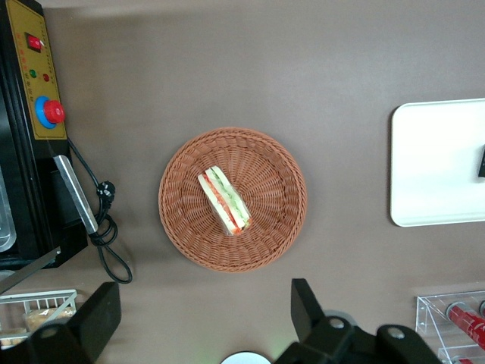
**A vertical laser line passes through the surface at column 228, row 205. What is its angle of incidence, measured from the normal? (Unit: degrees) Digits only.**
41

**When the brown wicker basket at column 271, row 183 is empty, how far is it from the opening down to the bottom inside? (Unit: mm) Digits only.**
44

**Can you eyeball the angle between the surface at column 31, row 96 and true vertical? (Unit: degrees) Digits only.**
3

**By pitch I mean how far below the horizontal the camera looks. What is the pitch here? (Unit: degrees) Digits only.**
81

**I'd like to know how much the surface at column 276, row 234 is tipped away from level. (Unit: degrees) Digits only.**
40

